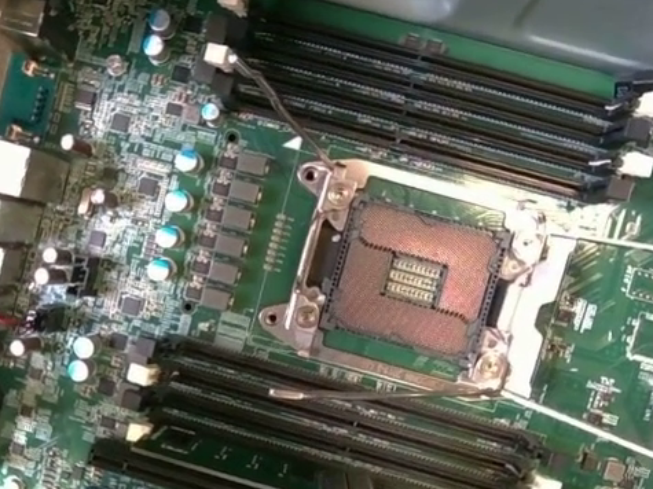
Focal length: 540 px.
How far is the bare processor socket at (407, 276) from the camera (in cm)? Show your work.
True size ≈ 8.5 cm
Edge pixels: (303, 248), (535, 311)
Size in the image = √((535 − 303)² + (311 − 248)²) = 240 px
Distance from the camera = focal length × true size ÷ size in the image = 540 × 8.5 ÷ 240 = 19.1 cm
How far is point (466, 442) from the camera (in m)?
0.20
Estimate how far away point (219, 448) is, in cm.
19.6
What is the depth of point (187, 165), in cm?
19.8
